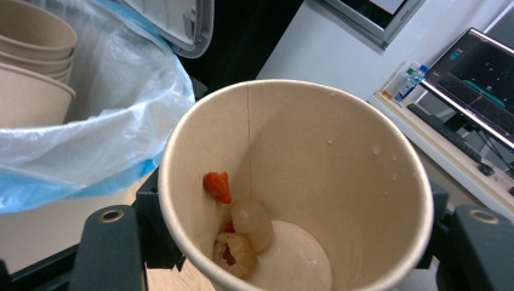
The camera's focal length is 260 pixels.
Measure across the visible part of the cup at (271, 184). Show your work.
Real size: about 7.0 cm
Endpoints: (159, 184), (428, 184)
Size in the image = 428 - 159 = 269 px
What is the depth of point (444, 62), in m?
1.478
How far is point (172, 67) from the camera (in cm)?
27.3
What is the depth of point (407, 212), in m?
0.072
